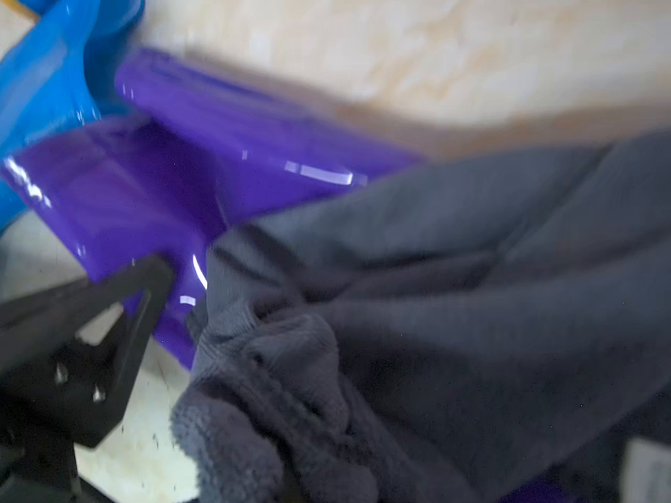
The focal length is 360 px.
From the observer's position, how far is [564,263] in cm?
11.7

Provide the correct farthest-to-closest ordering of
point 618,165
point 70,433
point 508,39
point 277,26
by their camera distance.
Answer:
point 277,26
point 508,39
point 70,433
point 618,165

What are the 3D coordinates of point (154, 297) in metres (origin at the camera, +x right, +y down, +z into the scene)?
(-0.087, 0.021, 0.155)

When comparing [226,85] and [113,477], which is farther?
[113,477]

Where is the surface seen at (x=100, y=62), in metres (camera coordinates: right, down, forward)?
(-0.147, -0.112, 0.197)

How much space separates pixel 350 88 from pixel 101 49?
159mm

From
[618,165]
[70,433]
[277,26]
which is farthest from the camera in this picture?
[277,26]

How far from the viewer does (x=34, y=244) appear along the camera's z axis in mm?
258

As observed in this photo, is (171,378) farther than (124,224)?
Yes

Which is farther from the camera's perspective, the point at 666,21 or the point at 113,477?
the point at 113,477

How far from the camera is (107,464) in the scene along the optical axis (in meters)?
0.221

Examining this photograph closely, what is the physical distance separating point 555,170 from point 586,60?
67mm

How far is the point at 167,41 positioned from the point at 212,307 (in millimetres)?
182

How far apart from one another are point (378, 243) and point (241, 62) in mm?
139

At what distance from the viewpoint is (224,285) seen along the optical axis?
151 mm

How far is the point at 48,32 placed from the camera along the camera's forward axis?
21.9 centimetres

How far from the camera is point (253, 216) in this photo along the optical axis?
0.172 metres

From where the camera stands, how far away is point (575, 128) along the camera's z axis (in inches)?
6.22

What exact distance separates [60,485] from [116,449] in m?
0.121

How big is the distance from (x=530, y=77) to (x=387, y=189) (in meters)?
0.078

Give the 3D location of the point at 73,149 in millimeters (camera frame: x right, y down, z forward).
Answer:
(-115, -42, 135)

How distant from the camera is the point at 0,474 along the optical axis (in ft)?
0.324

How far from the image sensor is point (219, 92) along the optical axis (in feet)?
0.547
